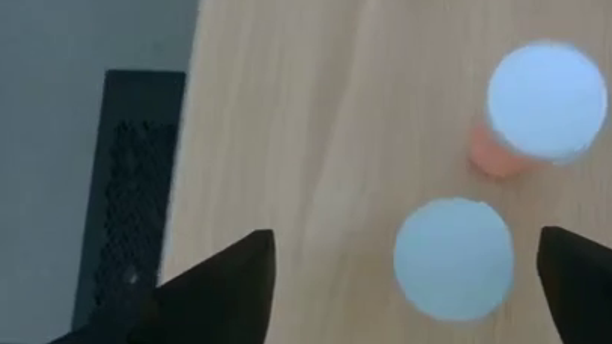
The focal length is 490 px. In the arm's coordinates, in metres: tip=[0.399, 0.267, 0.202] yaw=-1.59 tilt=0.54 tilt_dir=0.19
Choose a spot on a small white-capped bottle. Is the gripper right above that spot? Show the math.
Small white-capped bottle: at (455, 260)
Spot straight below the gripper: (407, 251)
Offset right in the picture ≈ 0.011 m
Offset up in the picture ≈ -0.002 m
Picture right, in the arm's axes = (cos(yaw), sin(yaw)) = (cos(-1.59), sin(-1.59)) = (-0.019, -1.000)
Picture up, in the arm's axes = (-sin(yaw), cos(yaw)) = (1.000, -0.019)
Move = offset right × picture right + offset up × picture up = 0.011 × (-0.019, -1.000) + (-0.002) × (1.000, -0.019) = (-0.002, -0.011) m
Goal = tip + move = (0.399, 0.267) + (-0.002, -0.011) = (0.397, 0.256) m
Length of the move = √((-0.002)² + (-0.011)²) = 0.011 m
Lined up (within 0.02 m)? 0.011 < 0.02, so yes
